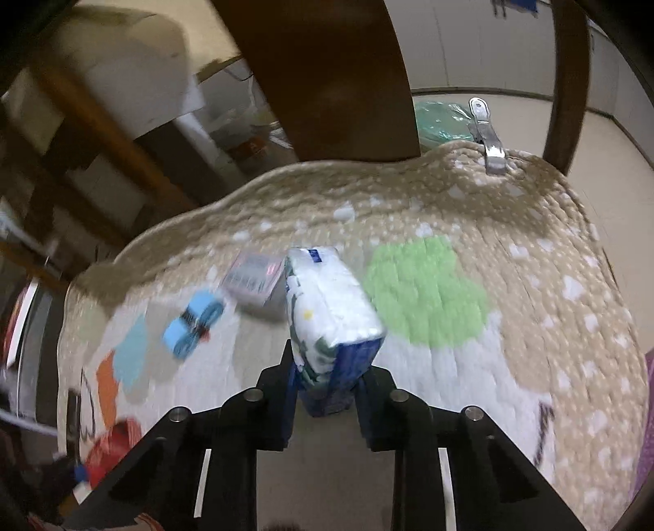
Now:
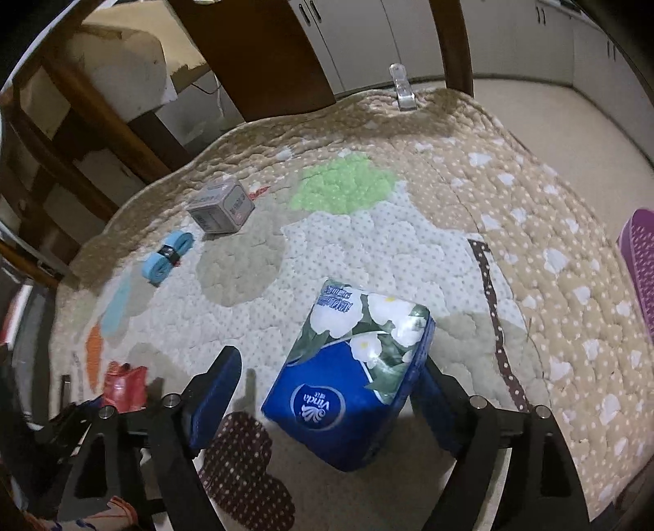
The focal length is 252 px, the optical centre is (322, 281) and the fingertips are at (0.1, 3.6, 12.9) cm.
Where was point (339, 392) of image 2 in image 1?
out of view
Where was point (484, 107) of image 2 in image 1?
[581, 202]
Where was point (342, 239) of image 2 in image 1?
[421, 384]
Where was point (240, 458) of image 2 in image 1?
out of view
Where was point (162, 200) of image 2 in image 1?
[182, 239]
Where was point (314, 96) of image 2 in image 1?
[395, 143]
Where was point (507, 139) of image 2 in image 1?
[600, 260]
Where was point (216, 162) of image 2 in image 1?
[254, 206]
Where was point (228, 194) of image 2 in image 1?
[275, 284]
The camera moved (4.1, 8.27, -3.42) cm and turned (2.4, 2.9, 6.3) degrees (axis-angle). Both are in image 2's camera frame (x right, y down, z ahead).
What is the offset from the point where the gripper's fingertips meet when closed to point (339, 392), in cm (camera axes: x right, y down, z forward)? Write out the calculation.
Same point in image 1: out of view, so can't triangulate
Depth by eye ≈ 8.5 cm
Right of the camera ≈ 0.6 cm
Down from the camera ≈ 4.1 cm
From the fingertips = (right, down, depth) - fingertips = (0.6, 4.1, 8.5) - (0.1, 3.6, 12.9) = (0.5, 0.5, -4.4) cm
Between the fingers? maybe
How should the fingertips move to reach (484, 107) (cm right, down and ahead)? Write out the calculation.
Same point in image 1: (581, 202)
Lens distortion: too large to triangulate
Depth by eye ≈ 15.4 cm
Right of the camera ≈ 15.2 cm
Down from the camera ≈ -16.3 cm
From the fingertips = (right, down, depth) - fingertips = (15.2, -16.3, 15.4) - (0.1, 3.6, 12.9) = (15.1, -19.9, 2.5) cm
Between the fingers? no
